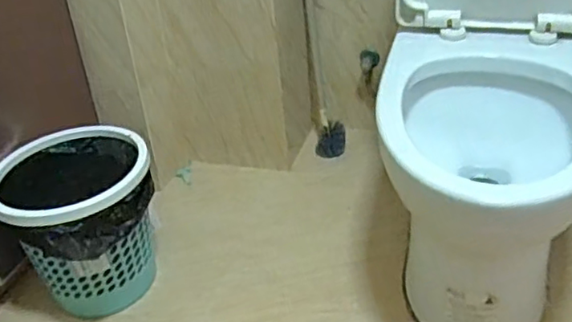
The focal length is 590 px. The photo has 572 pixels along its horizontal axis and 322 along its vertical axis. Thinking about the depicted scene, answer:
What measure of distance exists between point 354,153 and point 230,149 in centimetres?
30.0

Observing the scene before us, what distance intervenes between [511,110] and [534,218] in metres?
0.21

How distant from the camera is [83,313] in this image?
1106 millimetres

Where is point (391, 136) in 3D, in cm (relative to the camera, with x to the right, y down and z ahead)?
(14.5, -3.5, 80.6)

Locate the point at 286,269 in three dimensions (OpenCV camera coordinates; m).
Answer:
(0.003, 0.202, 1.143)

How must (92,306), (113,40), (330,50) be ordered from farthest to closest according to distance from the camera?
(330,50) > (113,40) > (92,306)

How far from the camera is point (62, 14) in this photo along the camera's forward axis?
1194mm

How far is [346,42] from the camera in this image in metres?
1.42

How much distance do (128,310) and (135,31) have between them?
1.789 ft

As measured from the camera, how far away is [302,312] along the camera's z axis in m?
1.08

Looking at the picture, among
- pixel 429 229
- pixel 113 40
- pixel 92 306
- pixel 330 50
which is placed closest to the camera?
pixel 429 229

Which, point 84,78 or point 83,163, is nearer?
point 83,163

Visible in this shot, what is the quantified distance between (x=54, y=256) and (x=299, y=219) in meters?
0.50

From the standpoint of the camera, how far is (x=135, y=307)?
3.745ft

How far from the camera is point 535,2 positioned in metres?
0.98

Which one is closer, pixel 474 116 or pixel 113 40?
pixel 474 116

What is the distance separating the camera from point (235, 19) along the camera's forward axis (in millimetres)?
1237

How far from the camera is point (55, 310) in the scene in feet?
3.82

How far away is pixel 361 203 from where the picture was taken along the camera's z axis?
1279 mm

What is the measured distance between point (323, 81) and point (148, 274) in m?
0.63

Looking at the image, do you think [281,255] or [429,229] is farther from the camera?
[281,255]

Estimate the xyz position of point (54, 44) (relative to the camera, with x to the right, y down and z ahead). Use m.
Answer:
(-0.468, -0.238, 1.210)

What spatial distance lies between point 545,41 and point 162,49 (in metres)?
0.79
